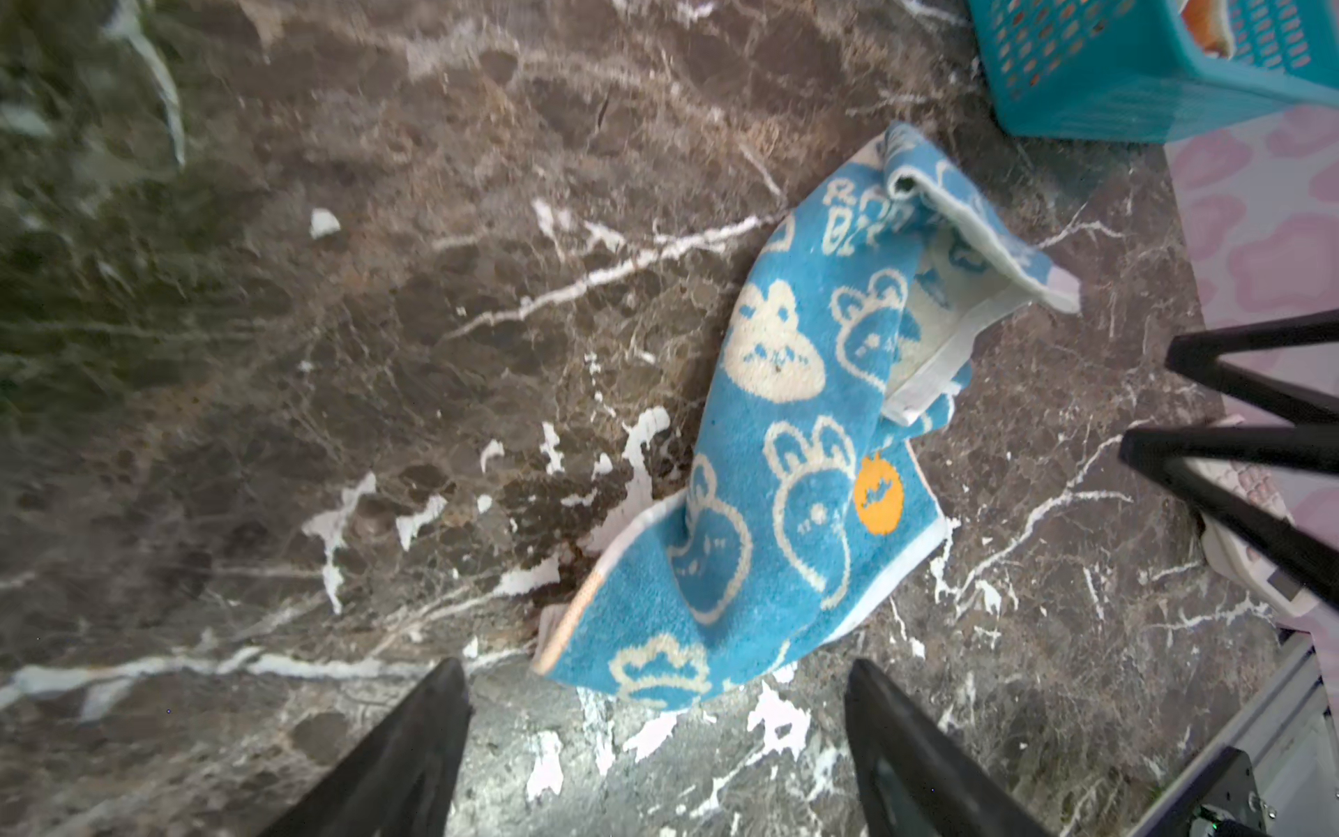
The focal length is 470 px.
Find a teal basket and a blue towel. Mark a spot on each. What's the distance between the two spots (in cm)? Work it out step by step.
Teal basket: pixel (1095, 68), depth ~ 29.1 cm
Blue towel: pixel (760, 562), depth ~ 16.6 cm
Gap in the image plane ~ 34.5 cm
Depth gap = 29.1 - 16.6 = 12.5 cm
Straight-line distance = sqrt(gap in the image plane**2 + depth gap**2) = sqrt(34.5**2 + 12.5**2) = 36.7 cm
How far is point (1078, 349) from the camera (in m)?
0.371
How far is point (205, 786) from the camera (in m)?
0.146
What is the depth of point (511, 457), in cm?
19.3
